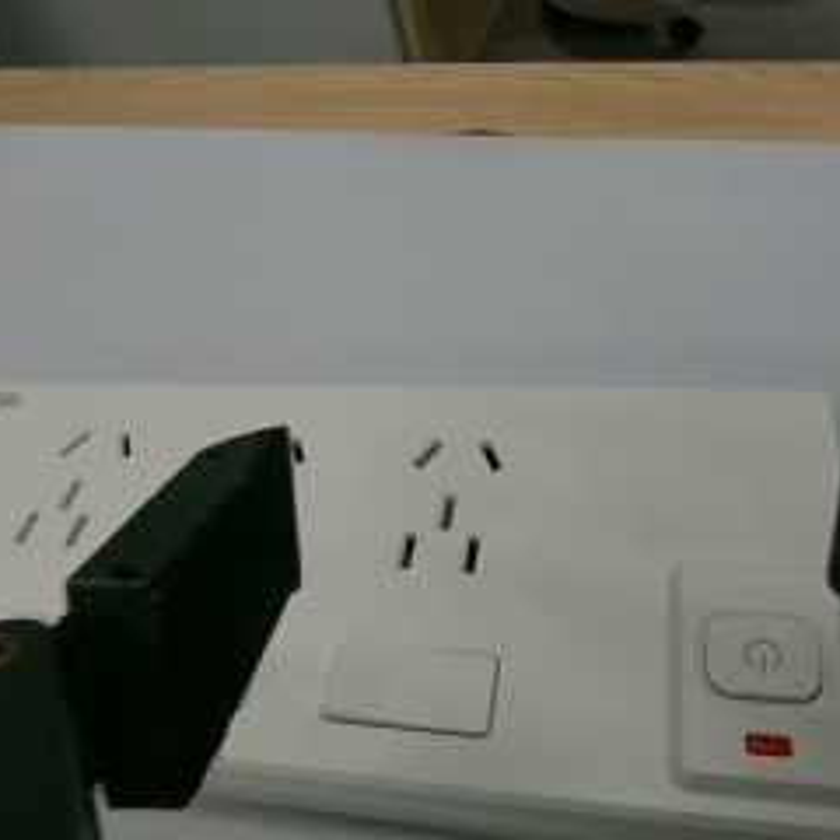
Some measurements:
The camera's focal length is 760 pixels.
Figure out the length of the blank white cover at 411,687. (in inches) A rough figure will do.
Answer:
around 1 inch
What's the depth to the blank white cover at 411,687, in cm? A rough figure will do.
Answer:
Estimated at 13 centimetres.
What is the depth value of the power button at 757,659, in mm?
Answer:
About 123 millimetres from the camera.
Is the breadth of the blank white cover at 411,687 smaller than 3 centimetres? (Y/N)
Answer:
Y.
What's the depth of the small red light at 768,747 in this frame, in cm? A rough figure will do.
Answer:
About 11 centimetres.
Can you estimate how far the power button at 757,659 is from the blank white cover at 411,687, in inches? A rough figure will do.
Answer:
Just about 2 inches.
